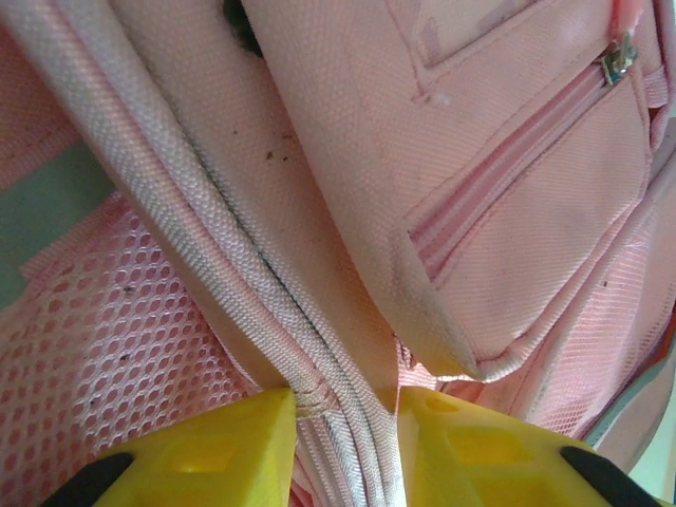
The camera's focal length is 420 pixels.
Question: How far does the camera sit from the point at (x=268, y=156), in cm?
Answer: about 8 centimetres

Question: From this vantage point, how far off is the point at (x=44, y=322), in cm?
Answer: about 8 centimetres

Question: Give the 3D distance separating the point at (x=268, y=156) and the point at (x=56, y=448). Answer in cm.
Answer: about 7 centimetres

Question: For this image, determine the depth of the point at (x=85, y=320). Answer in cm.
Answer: about 8 centimetres

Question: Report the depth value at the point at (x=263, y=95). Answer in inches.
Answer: about 3 inches

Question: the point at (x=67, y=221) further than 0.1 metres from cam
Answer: no

